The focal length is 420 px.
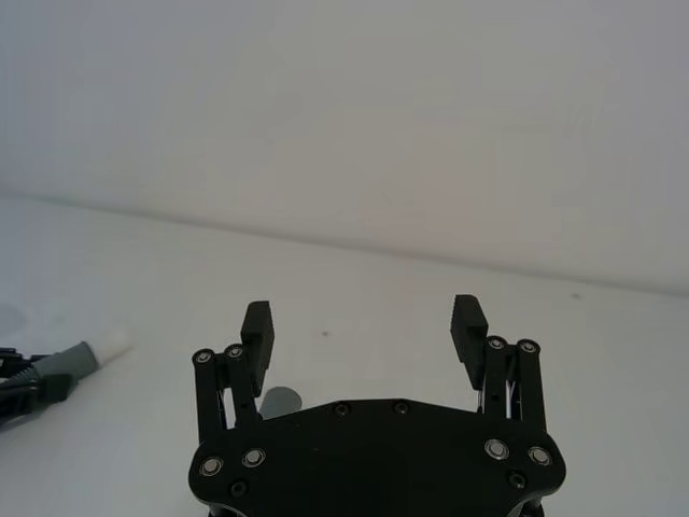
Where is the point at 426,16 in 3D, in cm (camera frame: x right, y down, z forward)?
(7.3, -22.0, 38.3)

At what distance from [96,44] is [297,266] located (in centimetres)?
35.5

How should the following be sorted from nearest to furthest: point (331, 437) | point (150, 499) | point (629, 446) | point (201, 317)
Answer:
1. point (331, 437)
2. point (150, 499)
3. point (629, 446)
4. point (201, 317)

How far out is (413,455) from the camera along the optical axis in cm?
10.4

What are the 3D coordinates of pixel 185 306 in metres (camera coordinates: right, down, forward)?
(-0.163, 0.049, 0.427)

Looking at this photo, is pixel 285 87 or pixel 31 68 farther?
pixel 31 68

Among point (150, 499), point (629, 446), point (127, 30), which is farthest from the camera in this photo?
point (127, 30)

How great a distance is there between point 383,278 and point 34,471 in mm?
339

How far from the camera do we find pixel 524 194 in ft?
1.451

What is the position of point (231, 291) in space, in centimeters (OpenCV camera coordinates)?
(-12.2, 3.5, 45.0)

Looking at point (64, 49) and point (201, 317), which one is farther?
point (64, 49)

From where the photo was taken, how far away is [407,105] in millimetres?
429

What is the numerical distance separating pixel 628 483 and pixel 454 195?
11.60 inches

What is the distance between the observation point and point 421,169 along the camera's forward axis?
460mm

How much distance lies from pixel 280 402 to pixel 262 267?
19.5 centimetres

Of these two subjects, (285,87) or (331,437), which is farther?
(285,87)

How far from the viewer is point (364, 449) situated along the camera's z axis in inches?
4.16

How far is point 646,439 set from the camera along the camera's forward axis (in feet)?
1.012

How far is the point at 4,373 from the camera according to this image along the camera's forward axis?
0.319 m

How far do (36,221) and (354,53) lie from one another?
0.482 m

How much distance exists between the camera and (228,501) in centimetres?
9.5

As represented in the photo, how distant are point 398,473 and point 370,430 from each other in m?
0.014

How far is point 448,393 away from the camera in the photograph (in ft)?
1.122
